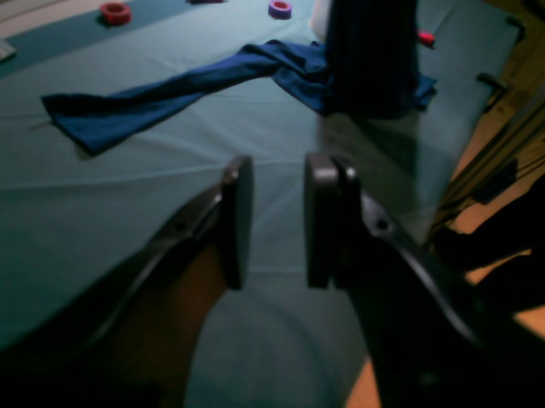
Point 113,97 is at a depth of 41 centimetres.
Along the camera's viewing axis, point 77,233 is 30 centimetres out.
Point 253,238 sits 32 centimetres from the camera.
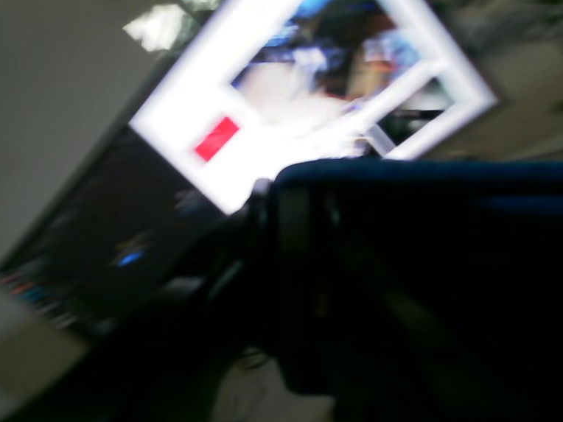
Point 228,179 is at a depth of 62 centimetres.
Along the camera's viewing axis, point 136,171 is 64 centimetres out.
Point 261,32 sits 53 centimetres from the camera.
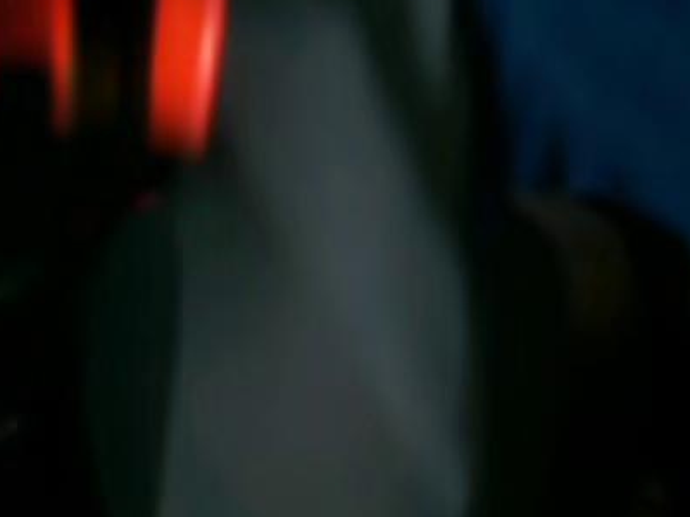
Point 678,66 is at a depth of 20 centimetres.
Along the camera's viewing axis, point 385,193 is 18 centimetres out.
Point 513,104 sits 19 centimetres from the camera.
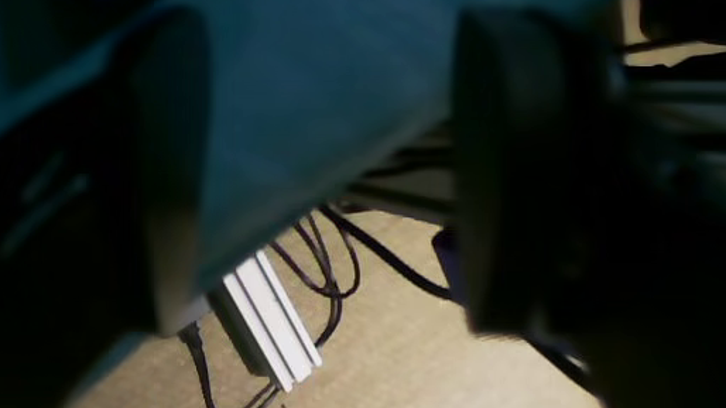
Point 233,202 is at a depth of 14 centimetres.
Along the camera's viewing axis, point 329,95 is 15 centimetres out.
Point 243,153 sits 14 centimetres from the camera.
